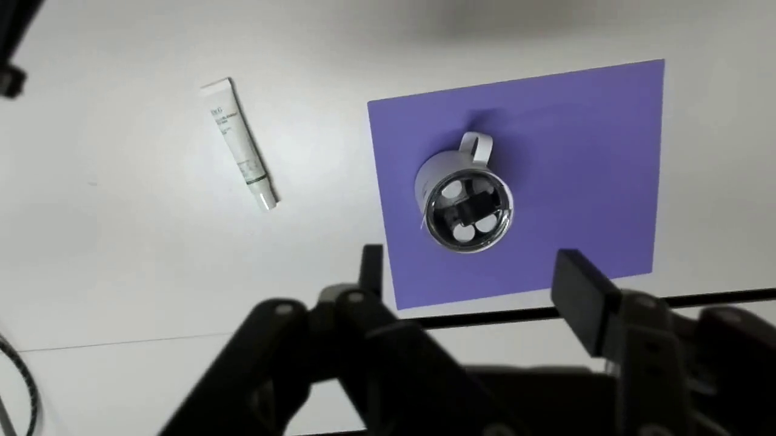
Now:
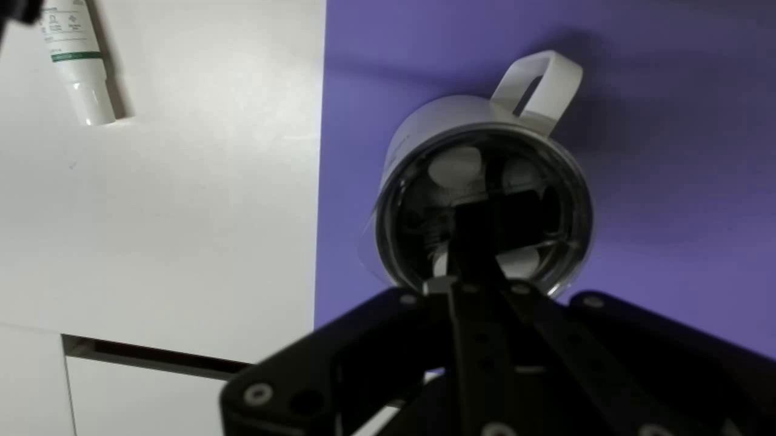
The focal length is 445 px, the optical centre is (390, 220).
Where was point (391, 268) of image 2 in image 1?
[436, 237]
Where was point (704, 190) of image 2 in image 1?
[576, 166]
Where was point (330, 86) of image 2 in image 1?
[379, 162]
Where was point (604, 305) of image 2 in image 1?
on the gripper
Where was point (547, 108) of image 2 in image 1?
[482, 157]
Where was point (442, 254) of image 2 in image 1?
[455, 226]
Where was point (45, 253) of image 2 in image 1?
[241, 286]
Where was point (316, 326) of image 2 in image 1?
[395, 290]
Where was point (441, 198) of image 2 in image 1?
[449, 203]
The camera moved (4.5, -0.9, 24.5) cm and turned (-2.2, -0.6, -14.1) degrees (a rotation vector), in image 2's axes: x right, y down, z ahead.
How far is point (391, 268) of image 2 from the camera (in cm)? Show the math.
Same point in image 1: (436, 237)
Lens distortion: small
Corrected for the turn = (436, 237) rotated by (2.2, 0.6, 14.1) degrees = (437, 231)
Parallax in x = 437 - 391 = 46 px
Pixels from centre = 437 - 390 = 47 px
Depth = (focal length * move right - pixels from centre * move ahead) / parallax = (445 * 4.5 - 47 * 24.5) / 46 = (2002.5 - 1151.5) / 46 = 851 / 46 = 18.5 cm
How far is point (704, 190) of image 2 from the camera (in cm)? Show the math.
Same point in image 1: (576, 166)
Lens distortion: small
Corrected for the turn = (576, 166) rotated by (2.2, 0.6, 14.1) degrees = (592, 196)
Parallax in x = 592 - 704 = -112 px
Pixels from centre = 592 - 390 = 202 px
Depth = (focal length * move right - pixels from centre * move ahead) / parallax = (445 * 4.5 - 202 * 24.5) / (-112) = (2002.5 - 4949) / (-112) = -2946.5 / (-112) = 26.3 cm
